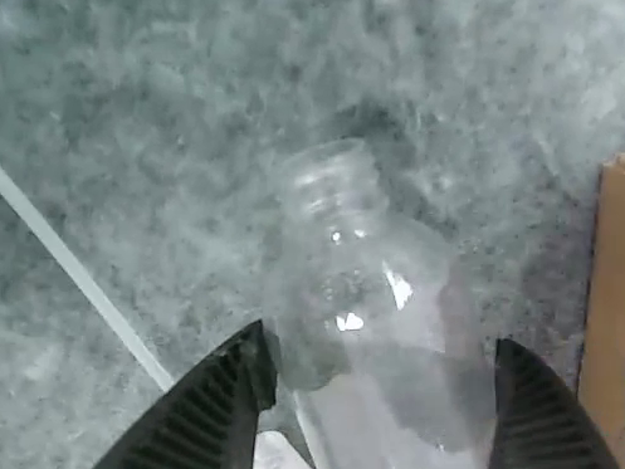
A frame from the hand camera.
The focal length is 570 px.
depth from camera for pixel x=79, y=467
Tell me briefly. 0.143 m, roughly.
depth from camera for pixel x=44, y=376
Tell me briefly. 0.134 m, roughly.
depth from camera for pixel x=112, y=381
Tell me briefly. 0.136 m, roughly.
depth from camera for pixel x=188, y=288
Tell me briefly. 0.133 m, roughly.
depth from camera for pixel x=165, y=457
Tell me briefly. 0.093 m, roughly.
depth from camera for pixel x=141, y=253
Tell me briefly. 0.130 m, roughly.
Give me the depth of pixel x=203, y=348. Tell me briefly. Roughly 0.137 m.
